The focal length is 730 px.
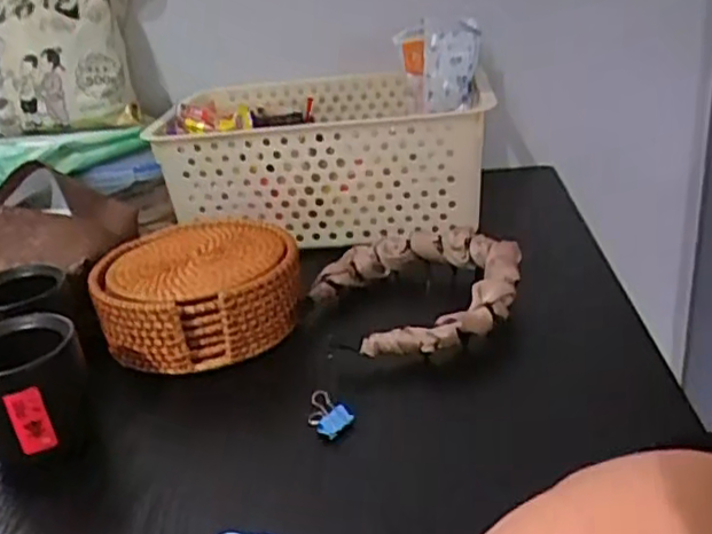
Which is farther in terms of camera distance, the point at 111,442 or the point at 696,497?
the point at 111,442

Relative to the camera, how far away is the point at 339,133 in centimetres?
58.8

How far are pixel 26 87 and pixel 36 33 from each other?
53 millimetres

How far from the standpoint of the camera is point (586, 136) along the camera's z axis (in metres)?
0.79

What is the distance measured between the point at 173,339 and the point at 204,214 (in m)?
0.20

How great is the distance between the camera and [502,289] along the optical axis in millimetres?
486

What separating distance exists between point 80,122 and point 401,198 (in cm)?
34.1

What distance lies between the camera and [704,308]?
0.85m

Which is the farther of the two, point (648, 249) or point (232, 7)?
point (648, 249)

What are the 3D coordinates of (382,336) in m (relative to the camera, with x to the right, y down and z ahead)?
(0.017, 0.045, 0.469)

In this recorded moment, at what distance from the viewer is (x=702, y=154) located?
774 millimetres

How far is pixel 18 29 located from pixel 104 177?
7.96 inches

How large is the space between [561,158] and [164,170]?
42.4cm

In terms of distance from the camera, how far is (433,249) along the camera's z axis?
1.887 ft

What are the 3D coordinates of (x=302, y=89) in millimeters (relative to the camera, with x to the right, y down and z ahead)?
(-56, -185, 759)

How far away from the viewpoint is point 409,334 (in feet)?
1.53

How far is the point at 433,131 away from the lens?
58.5 centimetres

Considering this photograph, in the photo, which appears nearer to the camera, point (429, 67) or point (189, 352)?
point (189, 352)

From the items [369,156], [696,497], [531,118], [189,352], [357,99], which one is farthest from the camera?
[357,99]

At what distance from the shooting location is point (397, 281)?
57.3cm

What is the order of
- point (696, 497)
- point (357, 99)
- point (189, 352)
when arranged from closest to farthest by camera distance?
point (696, 497)
point (189, 352)
point (357, 99)

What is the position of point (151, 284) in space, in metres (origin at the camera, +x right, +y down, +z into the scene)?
(-0.138, 0.012, 0.488)

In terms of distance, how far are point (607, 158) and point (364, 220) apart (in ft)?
1.19
